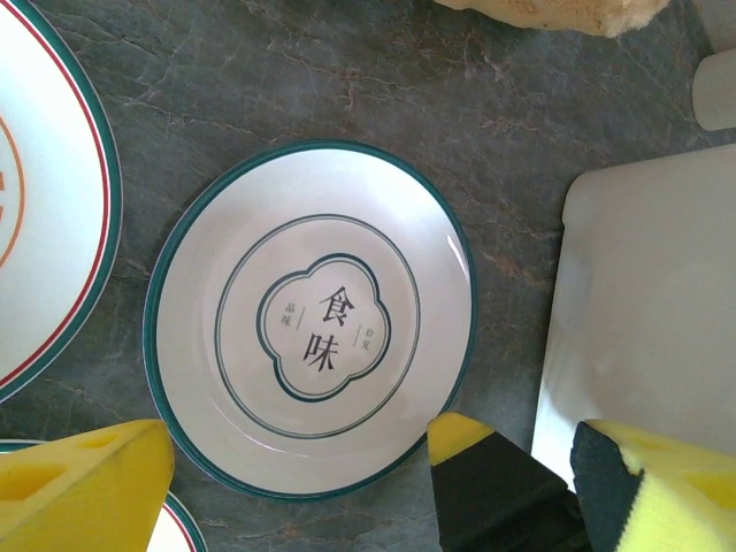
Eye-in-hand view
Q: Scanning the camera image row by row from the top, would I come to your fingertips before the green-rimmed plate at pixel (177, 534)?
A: Yes.
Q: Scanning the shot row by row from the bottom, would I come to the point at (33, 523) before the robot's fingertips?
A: Yes.
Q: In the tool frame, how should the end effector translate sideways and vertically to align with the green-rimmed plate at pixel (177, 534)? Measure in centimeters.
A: Go 8.3 cm to the left and 11.5 cm down.
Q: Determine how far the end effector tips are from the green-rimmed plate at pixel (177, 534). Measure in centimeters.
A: Around 15.3 cm, I'd say.
